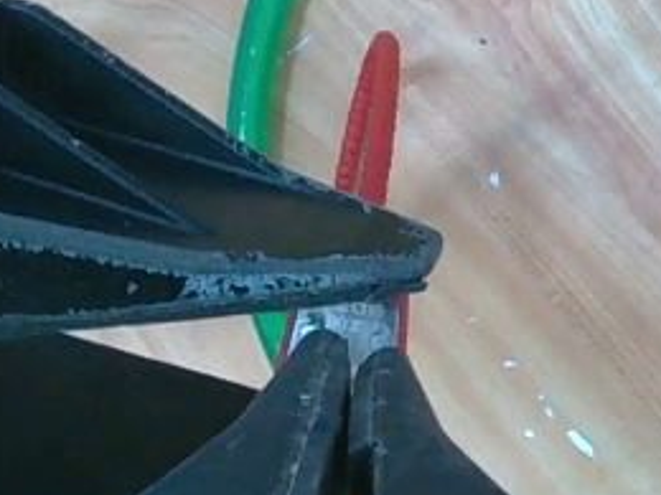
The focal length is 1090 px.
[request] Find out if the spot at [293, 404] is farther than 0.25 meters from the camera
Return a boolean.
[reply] False
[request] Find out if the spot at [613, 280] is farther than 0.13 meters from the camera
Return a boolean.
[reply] True
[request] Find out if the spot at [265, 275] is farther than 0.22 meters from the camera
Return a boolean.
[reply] False
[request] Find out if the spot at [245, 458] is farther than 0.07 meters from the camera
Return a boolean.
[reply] True
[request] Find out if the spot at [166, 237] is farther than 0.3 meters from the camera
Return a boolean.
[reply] False
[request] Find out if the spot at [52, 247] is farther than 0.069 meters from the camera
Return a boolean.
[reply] True
